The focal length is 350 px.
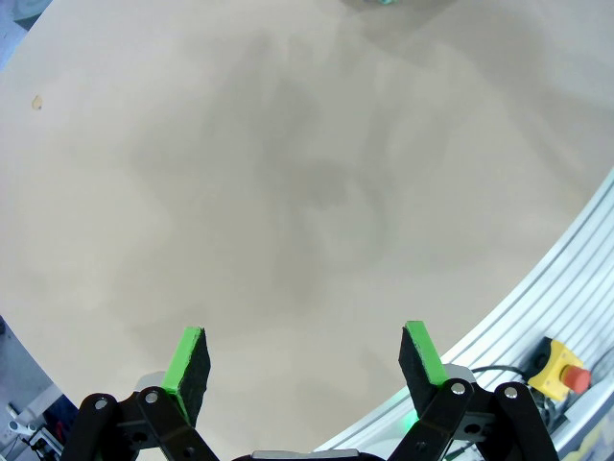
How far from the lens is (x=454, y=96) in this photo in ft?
0.91

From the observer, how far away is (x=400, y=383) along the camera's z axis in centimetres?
31.9

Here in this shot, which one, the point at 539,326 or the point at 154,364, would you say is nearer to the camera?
the point at 154,364

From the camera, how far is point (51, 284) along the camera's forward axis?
0.32 m

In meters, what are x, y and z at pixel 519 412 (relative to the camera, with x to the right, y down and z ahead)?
(0.063, 0.052, 0.079)

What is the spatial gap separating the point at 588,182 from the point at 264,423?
1.420 feet

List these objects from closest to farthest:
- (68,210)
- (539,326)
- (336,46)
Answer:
(336,46) → (68,210) → (539,326)

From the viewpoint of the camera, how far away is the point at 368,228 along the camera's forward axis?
11.70 inches

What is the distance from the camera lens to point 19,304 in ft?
1.06

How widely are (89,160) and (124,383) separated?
0.24 metres

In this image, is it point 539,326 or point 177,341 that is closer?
point 177,341

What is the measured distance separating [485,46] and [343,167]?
7.38 inches

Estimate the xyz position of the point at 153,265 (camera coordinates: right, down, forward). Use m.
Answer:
(-0.144, 0.028, 0.308)

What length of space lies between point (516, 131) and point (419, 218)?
0.433 ft

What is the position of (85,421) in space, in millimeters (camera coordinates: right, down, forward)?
(-63, 53, 75)

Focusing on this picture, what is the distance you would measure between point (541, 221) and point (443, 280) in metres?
0.12

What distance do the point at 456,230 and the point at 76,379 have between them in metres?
0.46

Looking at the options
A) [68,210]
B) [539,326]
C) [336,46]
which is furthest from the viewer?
[539,326]

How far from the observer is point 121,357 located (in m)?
0.33

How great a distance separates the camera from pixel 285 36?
10.76 inches

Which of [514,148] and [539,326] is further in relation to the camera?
[539,326]

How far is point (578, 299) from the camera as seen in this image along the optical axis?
440mm

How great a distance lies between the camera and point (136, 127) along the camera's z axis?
0.29 metres
